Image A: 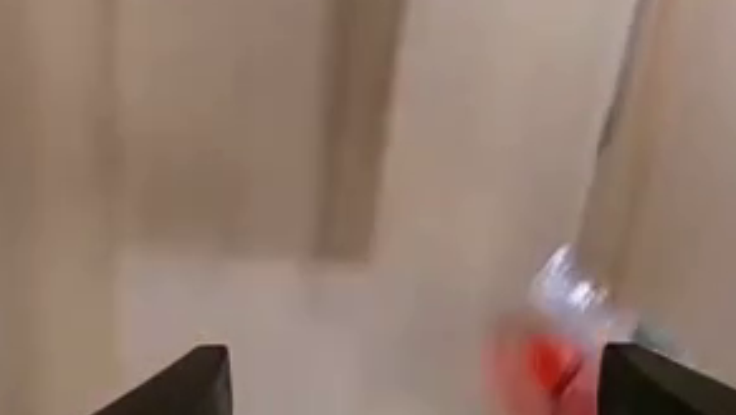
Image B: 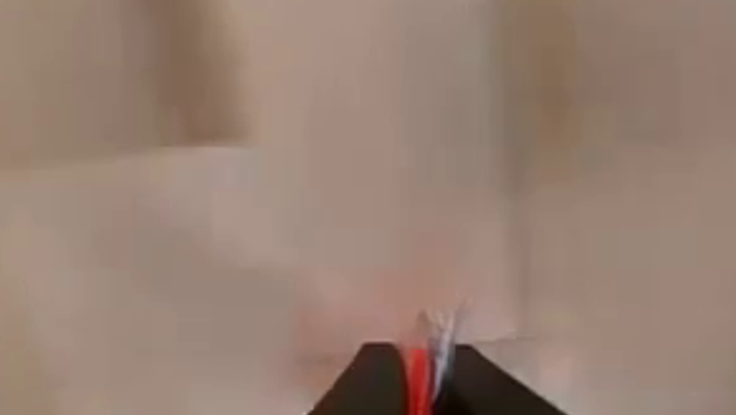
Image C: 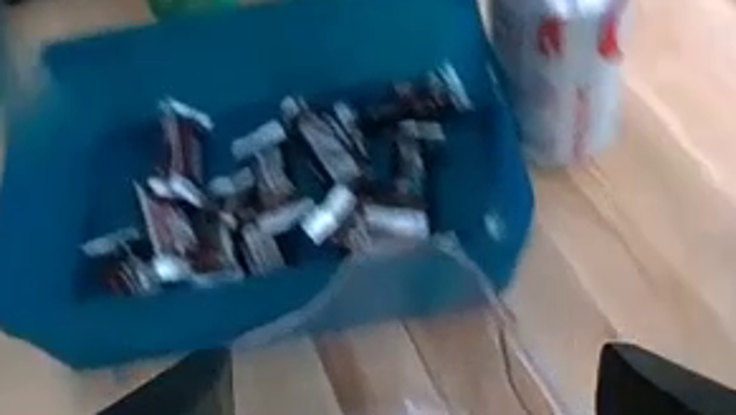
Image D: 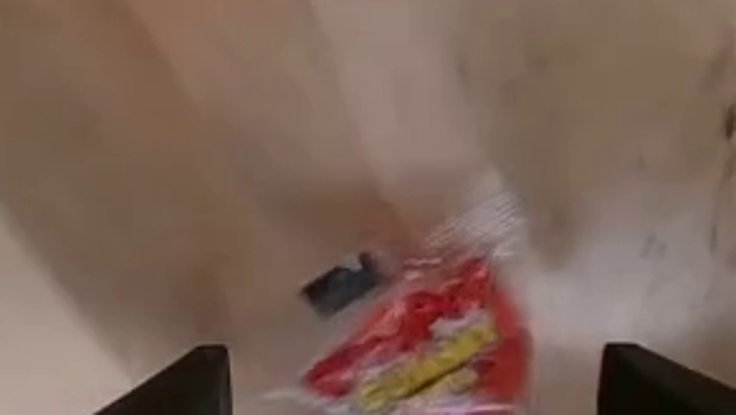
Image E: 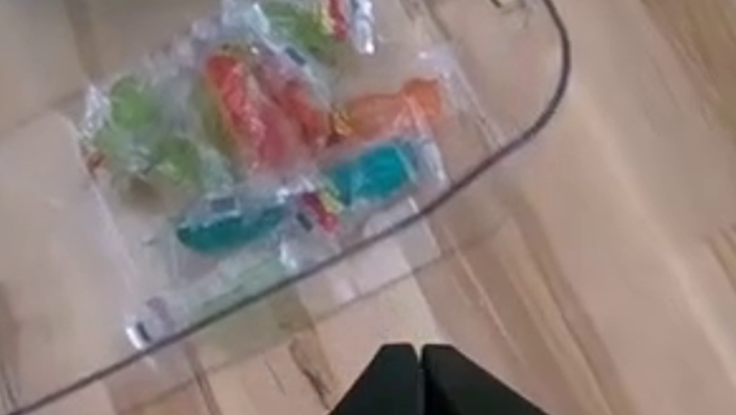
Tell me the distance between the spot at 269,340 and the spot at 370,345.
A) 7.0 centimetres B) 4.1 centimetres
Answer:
B) 4.1 centimetres
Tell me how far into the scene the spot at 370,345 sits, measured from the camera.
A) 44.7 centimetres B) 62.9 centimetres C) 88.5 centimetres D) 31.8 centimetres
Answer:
D) 31.8 centimetres
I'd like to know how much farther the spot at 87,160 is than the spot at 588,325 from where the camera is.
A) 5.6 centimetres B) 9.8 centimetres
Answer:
A) 5.6 centimetres
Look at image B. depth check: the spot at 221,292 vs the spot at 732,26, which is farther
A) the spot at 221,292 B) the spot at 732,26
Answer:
A) the spot at 221,292
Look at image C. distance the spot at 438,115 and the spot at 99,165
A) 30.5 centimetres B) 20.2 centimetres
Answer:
B) 20.2 centimetres
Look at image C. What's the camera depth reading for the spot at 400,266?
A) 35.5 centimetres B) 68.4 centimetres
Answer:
A) 35.5 centimetres
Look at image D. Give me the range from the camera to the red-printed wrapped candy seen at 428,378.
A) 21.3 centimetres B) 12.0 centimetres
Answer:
B) 12.0 centimetres
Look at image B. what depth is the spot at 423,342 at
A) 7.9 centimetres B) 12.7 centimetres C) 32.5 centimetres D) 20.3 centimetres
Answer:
B) 12.7 centimetres
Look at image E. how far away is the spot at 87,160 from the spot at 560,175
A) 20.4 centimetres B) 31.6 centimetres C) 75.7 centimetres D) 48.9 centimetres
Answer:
A) 20.4 centimetres
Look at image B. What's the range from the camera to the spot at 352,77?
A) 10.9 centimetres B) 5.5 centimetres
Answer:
A) 10.9 centimetres
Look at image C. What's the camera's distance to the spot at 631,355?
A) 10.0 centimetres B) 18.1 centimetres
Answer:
A) 10.0 centimetres
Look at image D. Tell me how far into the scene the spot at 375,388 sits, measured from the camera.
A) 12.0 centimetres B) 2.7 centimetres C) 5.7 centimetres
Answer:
A) 12.0 centimetres
